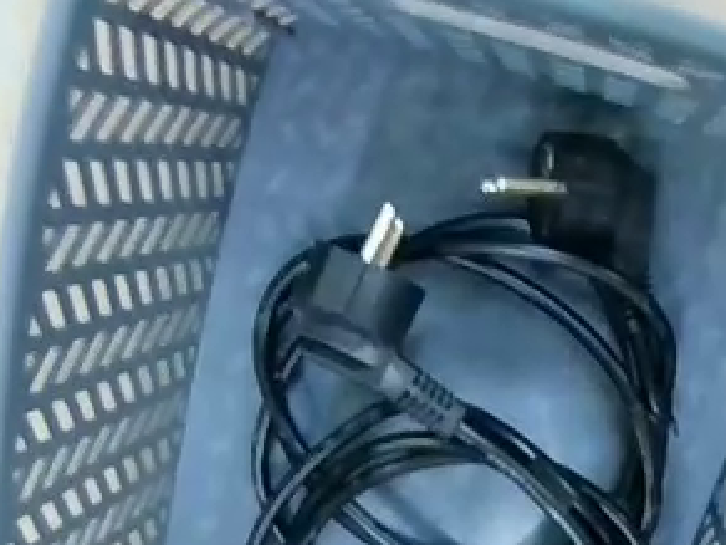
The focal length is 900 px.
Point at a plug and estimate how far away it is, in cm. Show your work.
Location: (590, 195)
Edges: (558, 247), (601, 138)
Apparent size = sqrt((601 - 558)^2 + (247 - 138)^2) = 117 px
Actual size ≈ 3.7 cm
Depth = focal length * actual size / apparent size = 900 * 3.7 / 117 = 28.5 cm
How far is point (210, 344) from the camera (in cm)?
33.7
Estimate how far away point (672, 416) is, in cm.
30.3
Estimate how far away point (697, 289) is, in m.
0.30
